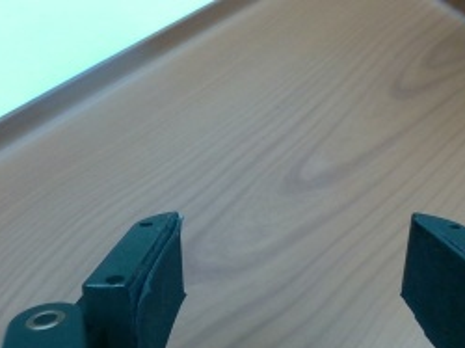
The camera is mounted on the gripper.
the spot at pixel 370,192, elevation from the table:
0.0 cm.
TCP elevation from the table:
7.1 cm.
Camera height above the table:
17.3 cm.
